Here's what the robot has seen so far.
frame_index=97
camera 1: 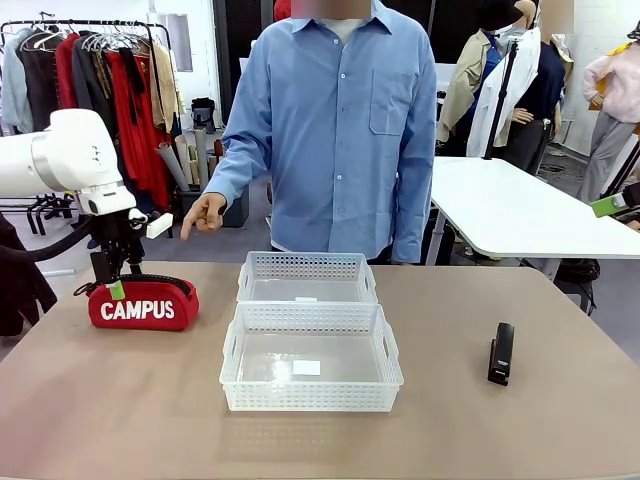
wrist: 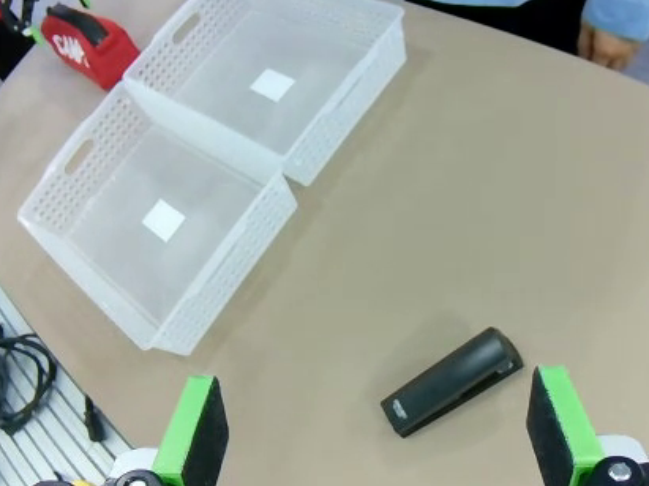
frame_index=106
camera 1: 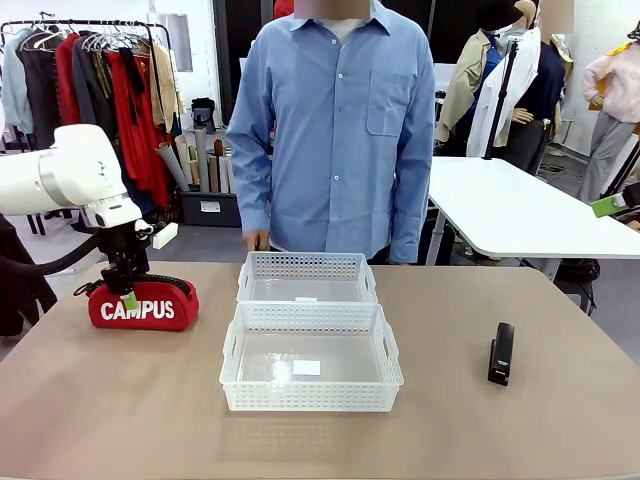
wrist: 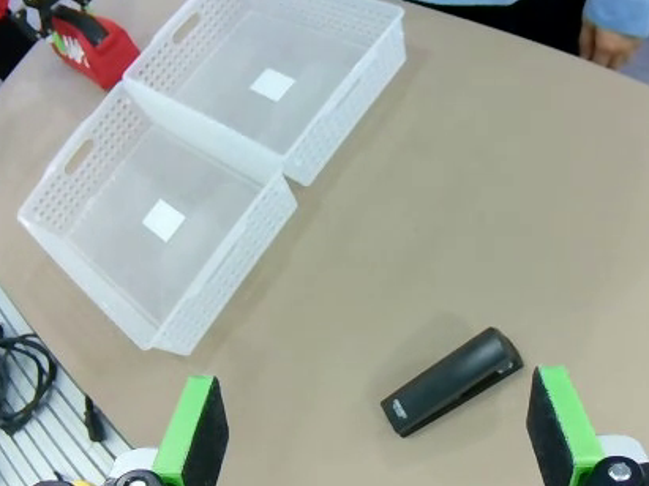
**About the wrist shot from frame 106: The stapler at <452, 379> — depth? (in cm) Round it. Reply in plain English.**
Approximately 42 cm.

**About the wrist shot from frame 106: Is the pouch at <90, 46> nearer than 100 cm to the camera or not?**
Yes.

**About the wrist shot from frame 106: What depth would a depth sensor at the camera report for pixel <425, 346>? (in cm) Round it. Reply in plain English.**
Roughly 49 cm from the viewpoint.

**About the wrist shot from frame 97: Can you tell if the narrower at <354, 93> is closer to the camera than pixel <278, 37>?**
Yes.

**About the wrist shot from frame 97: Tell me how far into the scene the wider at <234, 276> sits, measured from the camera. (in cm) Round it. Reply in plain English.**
The camera is 56 cm from the wider at <234, 276>.

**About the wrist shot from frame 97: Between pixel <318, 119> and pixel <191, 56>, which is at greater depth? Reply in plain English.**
Pixel <191, 56>.

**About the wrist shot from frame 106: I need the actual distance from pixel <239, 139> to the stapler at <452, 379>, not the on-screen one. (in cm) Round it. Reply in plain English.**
31 cm or so.

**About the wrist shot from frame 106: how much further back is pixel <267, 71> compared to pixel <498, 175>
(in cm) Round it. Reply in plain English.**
Just about 15 cm.

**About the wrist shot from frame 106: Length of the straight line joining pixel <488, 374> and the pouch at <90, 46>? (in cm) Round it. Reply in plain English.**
approx 66 cm

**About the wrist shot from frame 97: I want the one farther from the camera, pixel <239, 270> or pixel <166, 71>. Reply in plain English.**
pixel <166, 71>

